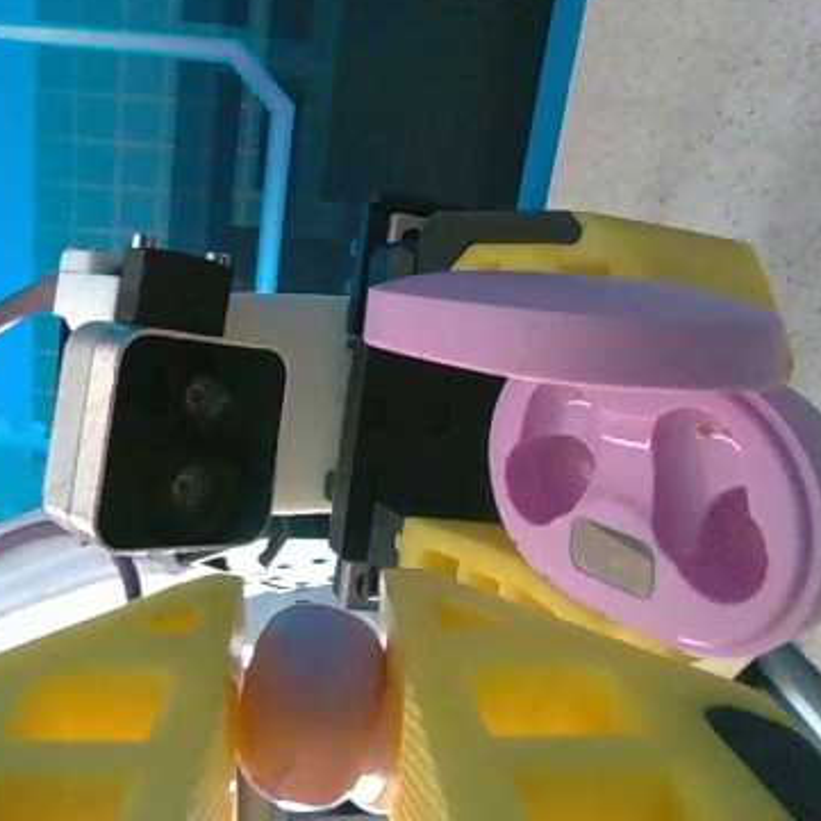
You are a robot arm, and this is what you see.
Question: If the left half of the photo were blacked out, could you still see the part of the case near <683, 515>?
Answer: yes

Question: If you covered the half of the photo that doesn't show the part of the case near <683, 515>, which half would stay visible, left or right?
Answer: right

